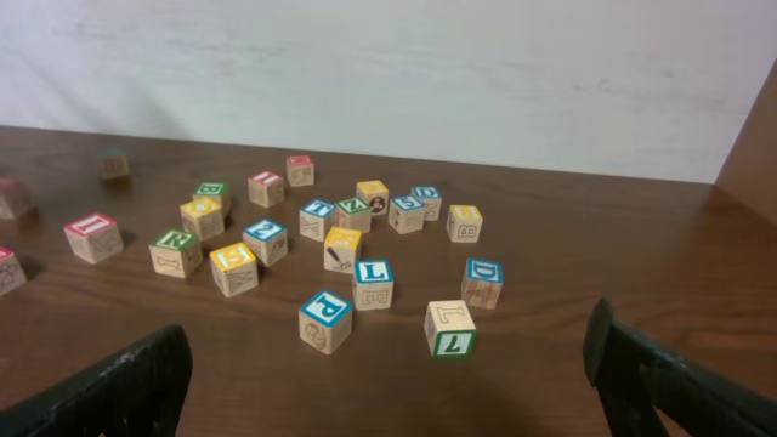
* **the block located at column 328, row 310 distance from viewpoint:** 11.3 in.
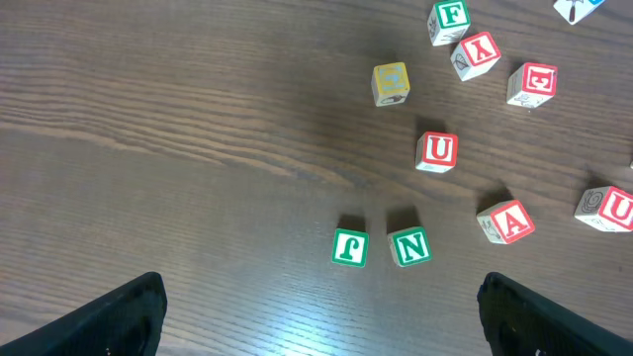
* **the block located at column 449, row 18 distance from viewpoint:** 12.5 in.
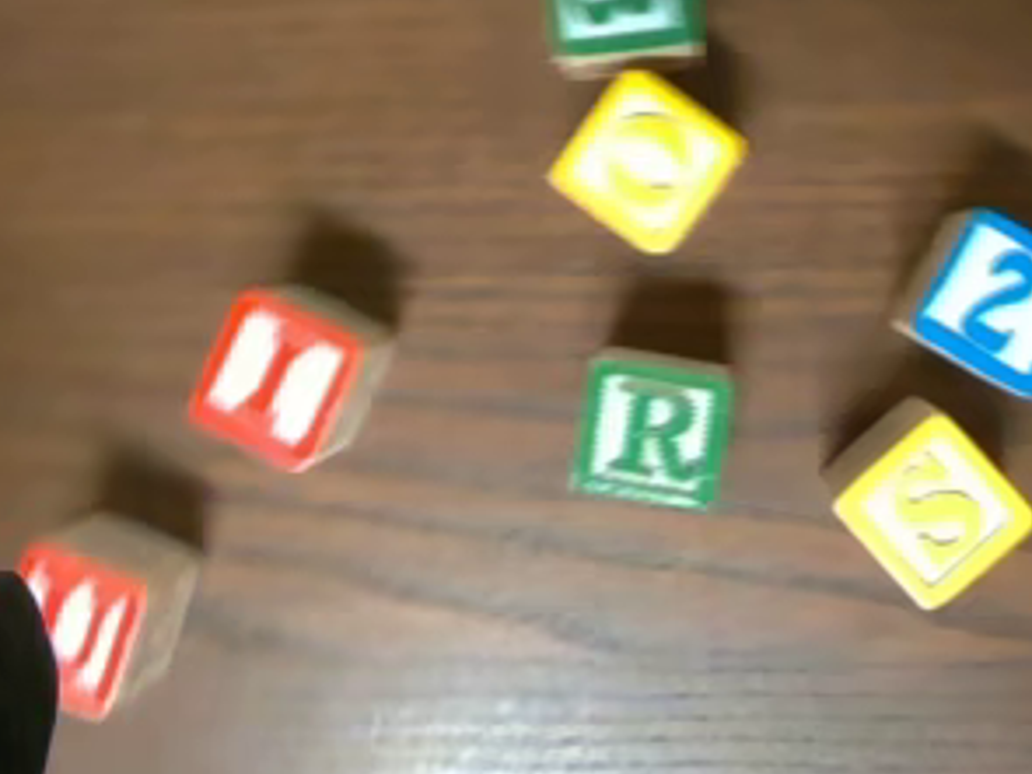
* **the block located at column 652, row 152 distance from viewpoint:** 9.4 in.
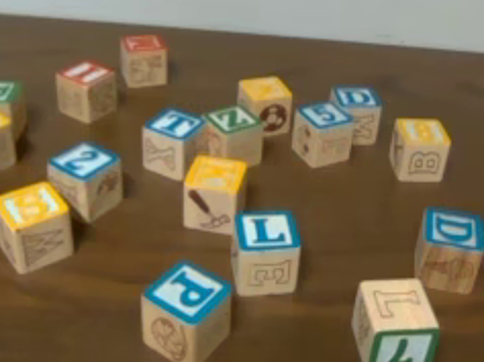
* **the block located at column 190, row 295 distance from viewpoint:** 11.3 in.
